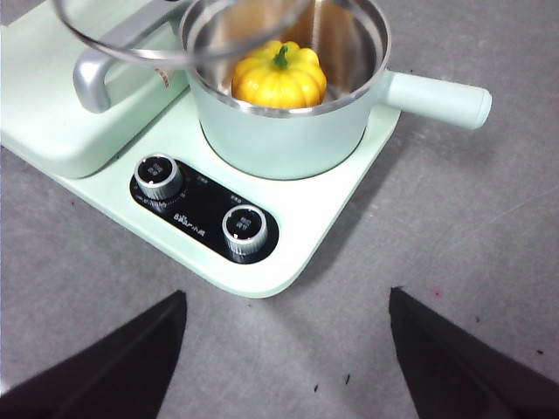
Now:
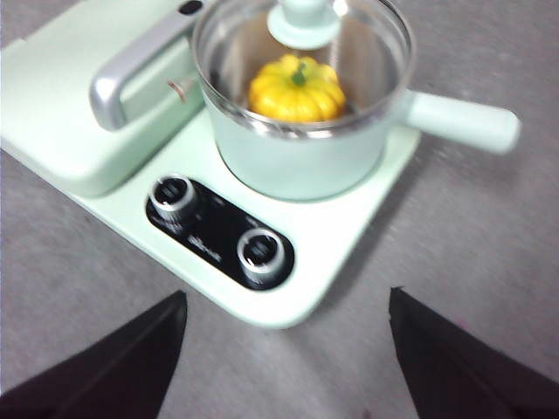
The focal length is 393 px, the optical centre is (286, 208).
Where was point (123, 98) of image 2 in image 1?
[107, 80]
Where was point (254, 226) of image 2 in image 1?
[238, 203]
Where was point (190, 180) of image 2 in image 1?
[175, 160]
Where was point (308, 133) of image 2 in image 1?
[291, 111]
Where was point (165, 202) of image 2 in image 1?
[150, 181]
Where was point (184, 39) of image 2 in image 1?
[168, 25]
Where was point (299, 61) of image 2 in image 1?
[281, 44]
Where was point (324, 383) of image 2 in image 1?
[308, 353]
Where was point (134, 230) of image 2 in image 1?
[120, 209]
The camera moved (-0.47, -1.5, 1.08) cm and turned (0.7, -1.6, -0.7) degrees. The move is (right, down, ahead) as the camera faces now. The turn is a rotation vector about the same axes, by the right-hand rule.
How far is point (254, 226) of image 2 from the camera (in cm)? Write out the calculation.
Same point in image 1: (238, 203)
Lens distortion: small
Corrected for the turn = (238, 203) rotated by (-0.7, 1.6, 0.7) degrees = (249, 207)
Shift in y = 207 - 226 = -19 px
Pixels from centre = 207 - 208 = -1 px
Depth = (focal length × move down - pixels from centre × move ahead) / shift = (393 × (-1.5) - (-1) × 1.08) / (-19) = (-589.5 - (-1.08)) / (-19) = -588.42 / (-19) = 31.0 cm
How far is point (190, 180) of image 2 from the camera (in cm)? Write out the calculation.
Same point in image 1: (175, 160)
Lens distortion: small
Corrected for the turn = (175, 160) rotated by (-0.7, 1.6, 0.7) degrees = (187, 164)
Shift in y = 164 - 180 = -16 px
Pixels from centre = 164 - 208 = -44 px
Depth = (focal length × move down - pixels from centre × move ahead) / shift = (393 × (-1.5) - (-44) × 1.08) / (-16) = (-589.5 - (-47.52)) / (-16) = -541.98 / (-16) = 33.9 cm
